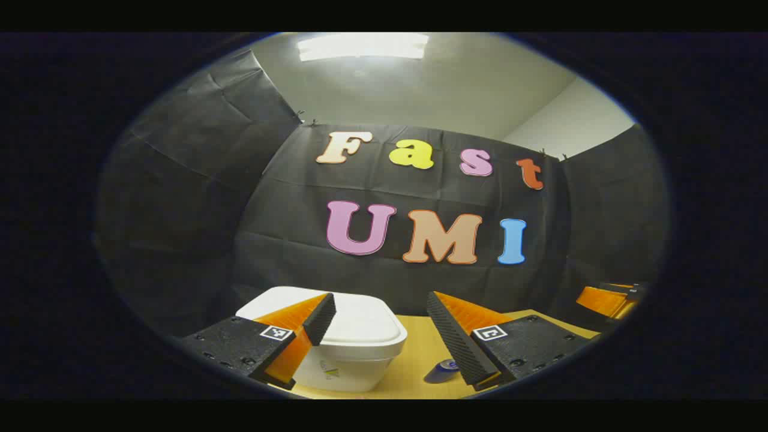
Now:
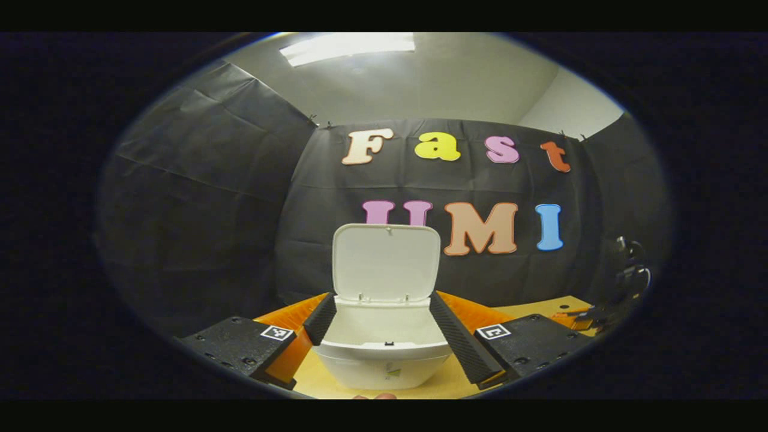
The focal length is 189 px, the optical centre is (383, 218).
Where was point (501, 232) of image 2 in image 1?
[462, 243]
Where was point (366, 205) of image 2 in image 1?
[331, 204]
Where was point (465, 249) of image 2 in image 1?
[424, 257]
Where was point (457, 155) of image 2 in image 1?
[430, 163]
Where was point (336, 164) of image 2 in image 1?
[310, 162]
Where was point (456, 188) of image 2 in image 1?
[423, 195]
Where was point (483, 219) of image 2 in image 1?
[446, 229]
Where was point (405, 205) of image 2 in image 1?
[370, 208]
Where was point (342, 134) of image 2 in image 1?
[323, 133]
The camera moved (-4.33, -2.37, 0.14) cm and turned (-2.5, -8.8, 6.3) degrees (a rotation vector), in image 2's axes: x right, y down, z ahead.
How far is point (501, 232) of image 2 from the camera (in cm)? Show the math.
Match in image 1: (462, 243)
Lens distortion: too large to triangulate
Depth by eye ~ 78.4 cm
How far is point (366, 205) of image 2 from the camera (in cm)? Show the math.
Match in image 1: (331, 204)
Lens distortion: small
With the camera's turn undone = (331, 204) rotated by (2.5, 8.8, -6.3) degrees = (359, 200)
Shift in x = 359 - 366 = -7 px, too small to triangulate
Depth by eye ~ 94.9 cm
